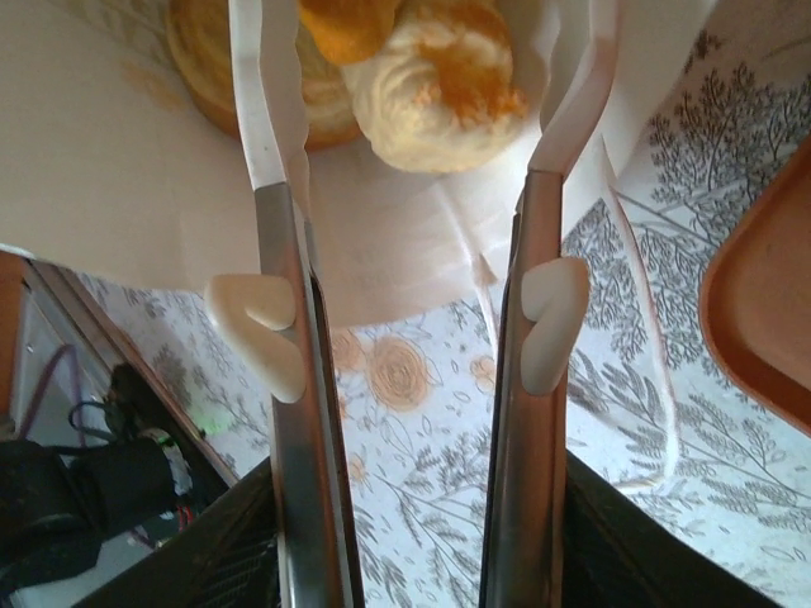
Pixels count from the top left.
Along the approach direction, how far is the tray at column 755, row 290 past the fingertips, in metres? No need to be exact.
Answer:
Estimated 0.08 m.
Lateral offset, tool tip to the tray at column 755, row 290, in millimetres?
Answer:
Just about 114 mm right.
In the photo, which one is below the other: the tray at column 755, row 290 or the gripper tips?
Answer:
The gripper tips appear below the tray at column 755, row 290 in the photo.
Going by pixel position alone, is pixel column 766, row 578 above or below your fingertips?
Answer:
Pixel column 766, row 578 appears below the fingertips in the picture.
